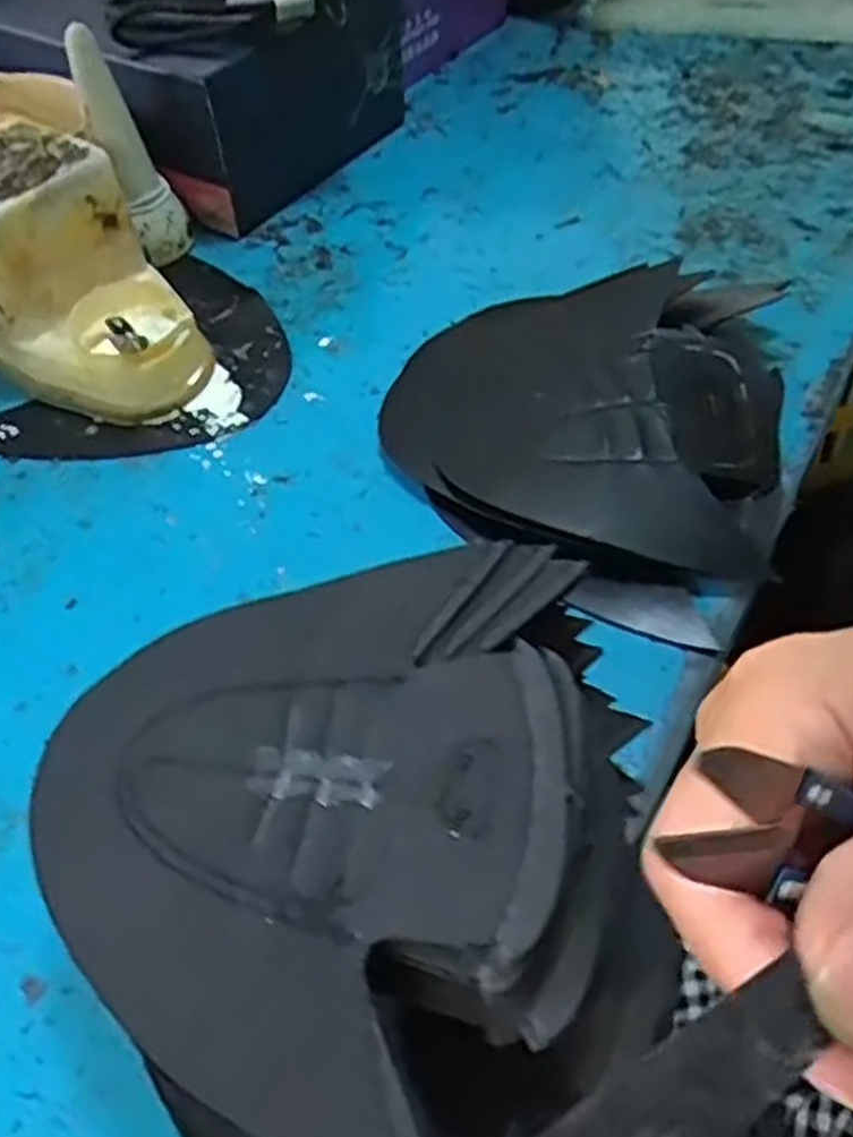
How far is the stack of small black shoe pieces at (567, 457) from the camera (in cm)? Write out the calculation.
Endpoints: (379, 450), (780, 450)
True span ~ 21.0 cm
Span in pixels = 780 - 379 = 401 px
Focal length ~ 900 px
Depth = focal length * true span / span in pixels = 900 * 21.0 / 401 = 47.1 cm
